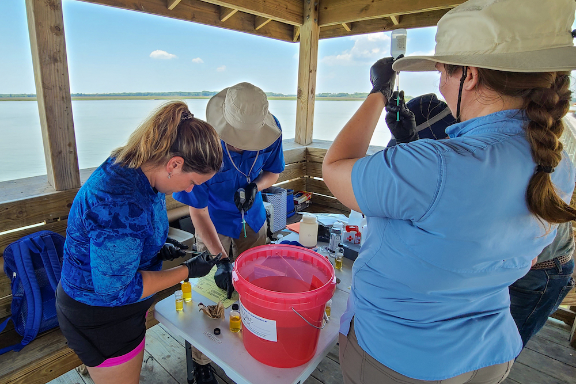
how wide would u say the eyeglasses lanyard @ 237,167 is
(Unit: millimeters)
179 mm
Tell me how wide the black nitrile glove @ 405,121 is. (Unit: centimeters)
9.6 cm
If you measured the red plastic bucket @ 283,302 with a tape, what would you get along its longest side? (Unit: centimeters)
34.6 cm
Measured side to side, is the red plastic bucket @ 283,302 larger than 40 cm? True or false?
false
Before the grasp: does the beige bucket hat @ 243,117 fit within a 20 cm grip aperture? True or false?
false
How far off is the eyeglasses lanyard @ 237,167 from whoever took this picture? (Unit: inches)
69.4 in
